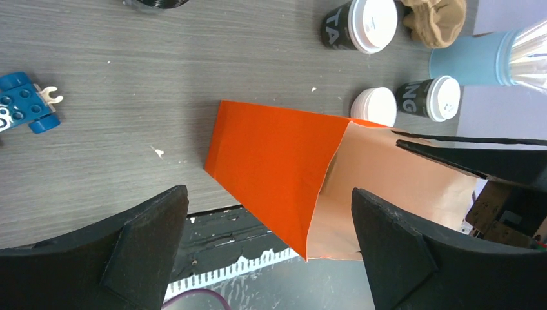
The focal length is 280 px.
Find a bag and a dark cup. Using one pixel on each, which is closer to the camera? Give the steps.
Bag: at (291, 157), depth ≈ 23.9 cm
Dark cup: at (335, 28), depth ≈ 43.9 cm
Compare the depths: 23.9 < 43.9
Closer to the camera: bag
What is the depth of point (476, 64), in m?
0.569
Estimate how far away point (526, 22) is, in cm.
65.4
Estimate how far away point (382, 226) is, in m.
0.106
